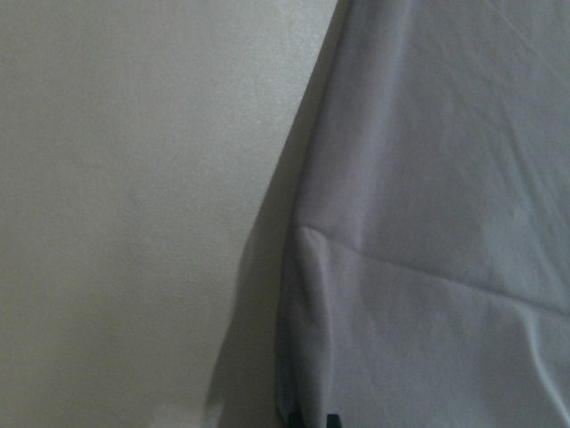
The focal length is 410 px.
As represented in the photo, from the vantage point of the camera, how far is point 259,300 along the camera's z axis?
0.166 metres

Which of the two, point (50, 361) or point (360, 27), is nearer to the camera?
point (50, 361)

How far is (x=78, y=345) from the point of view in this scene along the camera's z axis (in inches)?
5.22

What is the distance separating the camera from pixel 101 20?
142mm

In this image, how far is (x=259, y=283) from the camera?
16.6 centimetres

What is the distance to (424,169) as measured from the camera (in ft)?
0.715

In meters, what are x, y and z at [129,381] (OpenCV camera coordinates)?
(-0.053, 0.056, 0.140)

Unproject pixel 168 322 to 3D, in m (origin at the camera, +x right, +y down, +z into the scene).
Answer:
(-0.041, 0.038, 0.147)

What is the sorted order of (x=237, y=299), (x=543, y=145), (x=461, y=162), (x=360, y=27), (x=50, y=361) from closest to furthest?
(x=50, y=361) < (x=237, y=299) < (x=360, y=27) < (x=461, y=162) < (x=543, y=145)

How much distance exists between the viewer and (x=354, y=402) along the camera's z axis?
18.7 cm

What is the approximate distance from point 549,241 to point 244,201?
0.222 metres

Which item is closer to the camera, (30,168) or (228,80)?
(30,168)

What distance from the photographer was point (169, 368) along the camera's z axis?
147mm

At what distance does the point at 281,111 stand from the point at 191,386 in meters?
0.114

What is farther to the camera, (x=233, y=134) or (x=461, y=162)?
(x=461, y=162)

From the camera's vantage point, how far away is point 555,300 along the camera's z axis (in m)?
0.275

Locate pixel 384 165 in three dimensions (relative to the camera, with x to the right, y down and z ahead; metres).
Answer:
(0.049, -0.025, 0.204)

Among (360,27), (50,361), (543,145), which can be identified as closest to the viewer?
(50,361)

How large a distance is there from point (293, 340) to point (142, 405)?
0.193 ft

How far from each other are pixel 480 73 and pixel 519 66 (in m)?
0.044

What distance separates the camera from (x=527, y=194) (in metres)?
0.265

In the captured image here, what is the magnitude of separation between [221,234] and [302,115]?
6.4cm

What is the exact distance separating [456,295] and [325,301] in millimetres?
93
